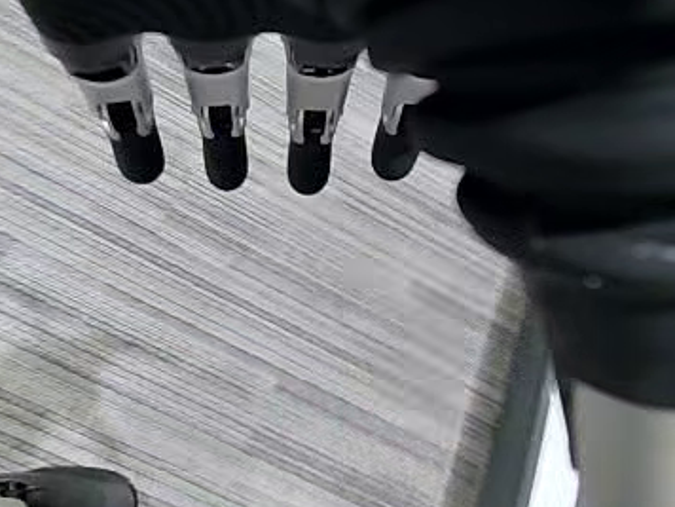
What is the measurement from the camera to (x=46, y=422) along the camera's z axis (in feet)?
1.830

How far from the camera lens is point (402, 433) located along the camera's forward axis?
70.1cm

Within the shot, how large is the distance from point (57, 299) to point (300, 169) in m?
0.492

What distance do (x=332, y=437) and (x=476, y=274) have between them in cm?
29.5

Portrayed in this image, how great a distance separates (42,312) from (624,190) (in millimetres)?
626

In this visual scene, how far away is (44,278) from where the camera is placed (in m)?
0.592

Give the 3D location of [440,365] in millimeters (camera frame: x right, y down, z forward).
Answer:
(126, 139, 745)

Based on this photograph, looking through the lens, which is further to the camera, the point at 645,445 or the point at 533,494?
the point at 533,494

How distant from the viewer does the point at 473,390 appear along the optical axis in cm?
75.5

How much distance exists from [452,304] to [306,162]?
61.5 cm

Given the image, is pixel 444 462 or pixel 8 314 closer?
pixel 8 314

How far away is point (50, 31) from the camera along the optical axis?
0.313 feet

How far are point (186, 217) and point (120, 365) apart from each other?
18.0cm

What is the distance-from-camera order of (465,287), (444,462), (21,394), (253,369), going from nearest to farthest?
(21,394), (253,369), (444,462), (465,287)

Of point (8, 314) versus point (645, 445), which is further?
point (8, 314)

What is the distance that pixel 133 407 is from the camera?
0.593 metres

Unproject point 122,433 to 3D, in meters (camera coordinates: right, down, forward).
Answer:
(-0.219, 0.182, 0.582)

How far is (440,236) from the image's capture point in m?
0.797

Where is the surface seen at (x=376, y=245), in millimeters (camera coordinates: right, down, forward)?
(47, -10, 756)

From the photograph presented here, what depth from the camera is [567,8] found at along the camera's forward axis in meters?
0.048

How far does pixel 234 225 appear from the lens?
68.8 cm

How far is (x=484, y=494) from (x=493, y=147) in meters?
0.692

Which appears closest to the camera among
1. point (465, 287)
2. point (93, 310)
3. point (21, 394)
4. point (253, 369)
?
point (21, 394)
